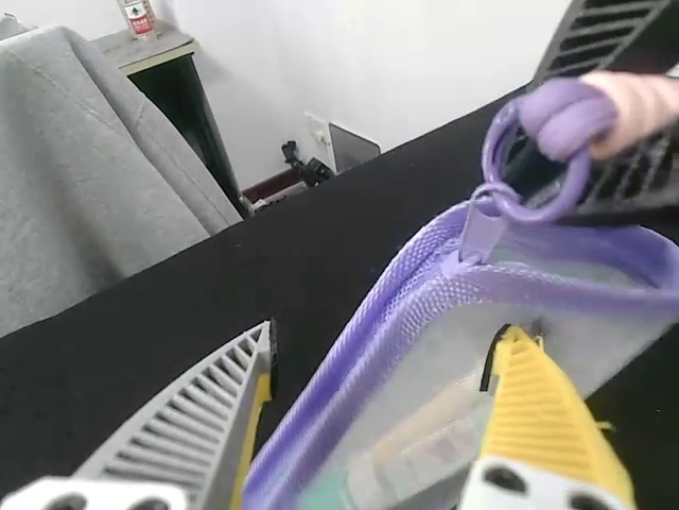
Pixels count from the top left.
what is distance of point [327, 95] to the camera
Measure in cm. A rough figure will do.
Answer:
138 cm.
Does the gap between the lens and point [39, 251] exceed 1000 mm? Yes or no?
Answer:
No.
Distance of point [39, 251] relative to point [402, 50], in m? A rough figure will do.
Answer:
0.80 m.
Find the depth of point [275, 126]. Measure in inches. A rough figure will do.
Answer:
65 in.
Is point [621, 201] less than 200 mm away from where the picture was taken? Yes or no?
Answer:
Yes.
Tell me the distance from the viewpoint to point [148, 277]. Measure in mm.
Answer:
467 mm.
